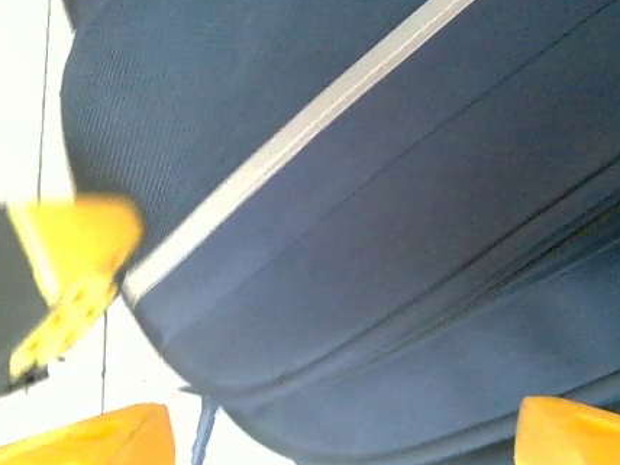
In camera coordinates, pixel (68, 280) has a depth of 0.180 m.
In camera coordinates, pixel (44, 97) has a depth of 0.466 m.
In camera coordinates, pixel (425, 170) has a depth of 0.139 m.
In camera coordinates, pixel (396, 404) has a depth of 0.163 m.
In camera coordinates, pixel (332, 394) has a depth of 0.170 m.
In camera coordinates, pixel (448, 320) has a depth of 0.147 m.
